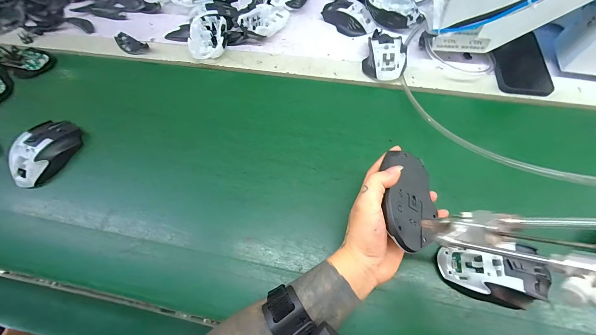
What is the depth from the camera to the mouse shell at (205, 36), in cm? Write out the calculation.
Edges: (207, 14), (207, 59)
Physical span across the view ≈ 9.0 cm
Span in the image = 59 - 14 = 45 px
Focal length ≈ 260 px
Depth = focal length * physical span / span in the image = 260 * 9.0 / 45 = 52.0 cm
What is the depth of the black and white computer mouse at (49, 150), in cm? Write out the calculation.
Edges: (14, 181), (79, 126)
Physical span across the view ≈ 13.6 cm
Span in the image = sqrt((79 - 14)^2 + (181 - 126)^2) = 85 px
Depth = focal length * physical span / span in the image = 260 * 13.6 / 85 = 41.6 cm
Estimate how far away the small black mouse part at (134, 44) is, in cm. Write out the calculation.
Edges: (114, 36), (147, 51)
Physical span across the view ≈ 7.6 cm
Span in the image = sqrt((147 - 114)^2 + (51 - 36)^2) = 36 px
Depth = focal length * physical span / span in the image = 260 * 7.6 / 36 = 54.9 cm
